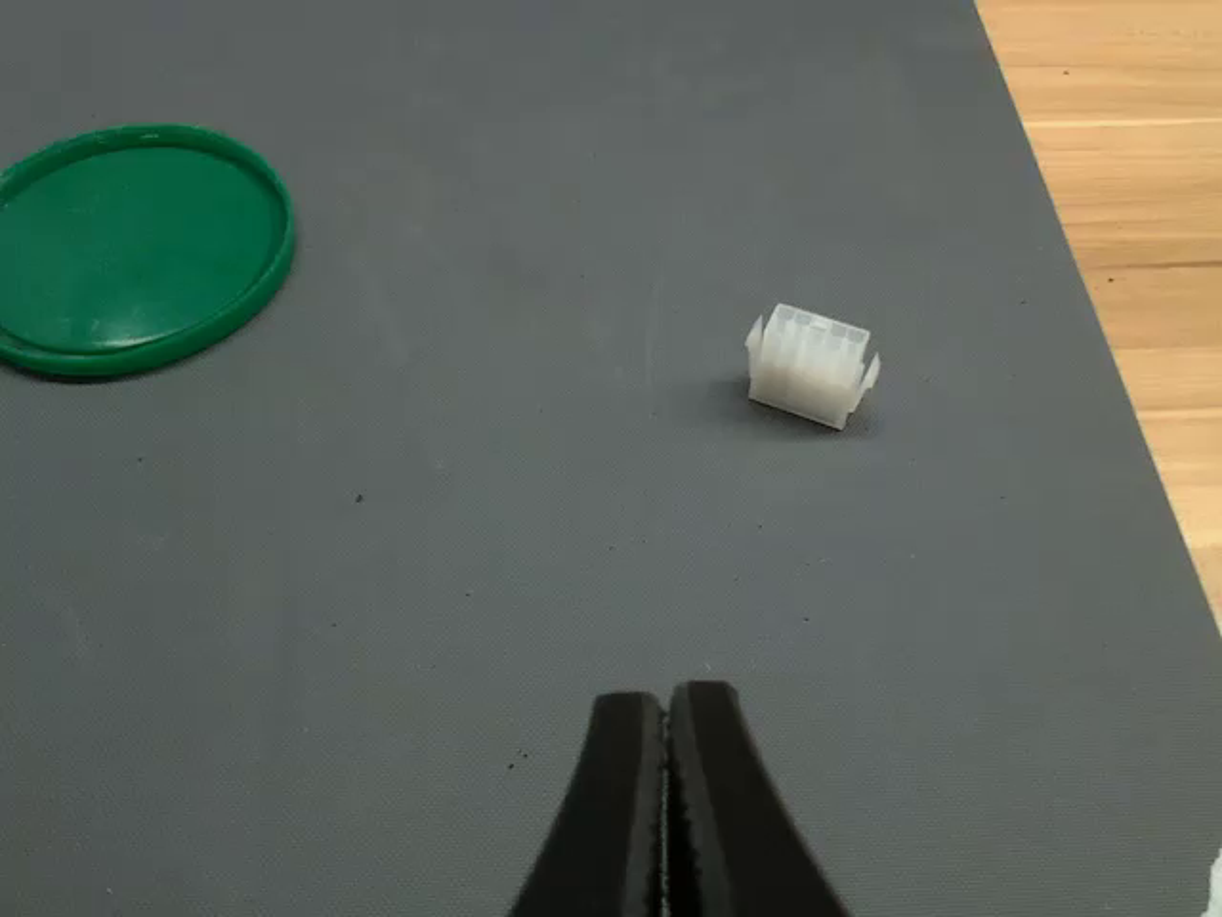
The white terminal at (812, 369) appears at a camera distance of 11 inches.
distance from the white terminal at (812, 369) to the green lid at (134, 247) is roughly 7 inches
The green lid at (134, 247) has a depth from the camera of 12 inches.
